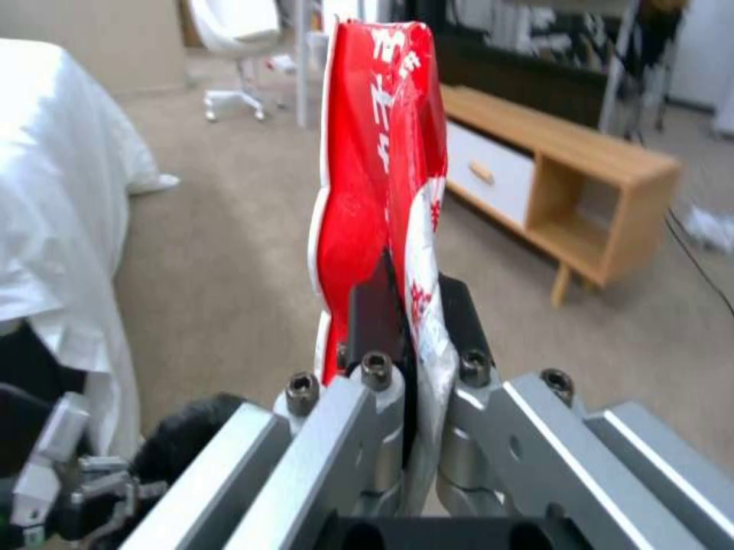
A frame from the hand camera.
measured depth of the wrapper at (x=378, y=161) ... 0.4 feet
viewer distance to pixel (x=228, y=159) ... 7.2 feet
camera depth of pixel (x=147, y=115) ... 9.1 feet
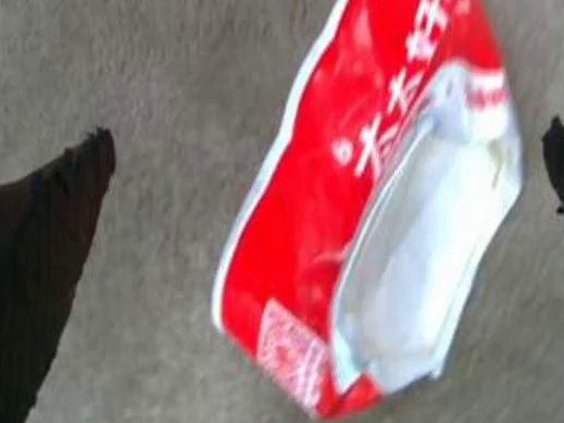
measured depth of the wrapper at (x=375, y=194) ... 0.6 feet
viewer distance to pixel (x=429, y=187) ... 0.7 feet
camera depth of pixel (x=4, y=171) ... 1.2 feet
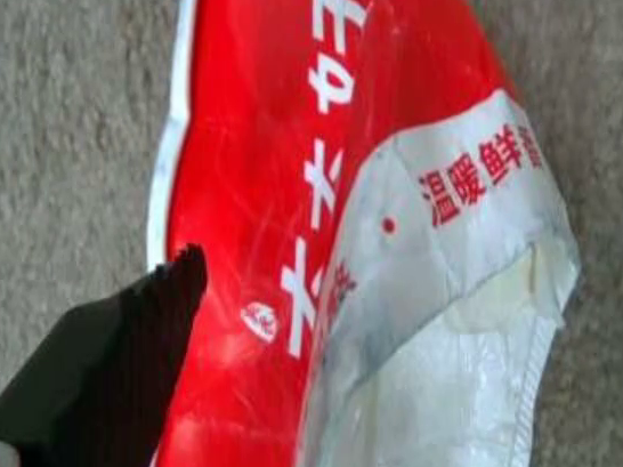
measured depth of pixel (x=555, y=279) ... 0.4 feet
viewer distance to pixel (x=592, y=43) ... 0.4 feet
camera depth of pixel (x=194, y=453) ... 0.5 feet
